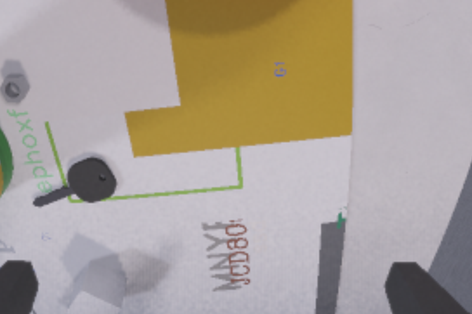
Query: how far to strafe and how far to raise or lower to aim at the nut
Options: 100 mm to the right and 7 mm up | 100 mm to the left and 7 mm up
Result: 100 mm to the left and 7 mm up
Query: Required end-effector translation to the block at pixel <98, 295>?
Options: 66 mm to the left, 110 mm down and 90 mm forward | 66 mm to the right, 110 mm up and 90 mm forward | 66 mm to the right, 110 mm down and 90 mm forward | 66 mm to the left, 110 mm up and 90 mm forward
Result: 66 mm to the left, 110 mm down and 90 mm forward
Query: Using the camera on the wrist, should the hand be nudged up or down to point right at the spot at <45, 276>?
Options: down | up
Result: down
Query: What lateral correction lines the TCP up with the key?
Options: 68 mm to the left | 68 mm to the right
Result: 68 mm to the left
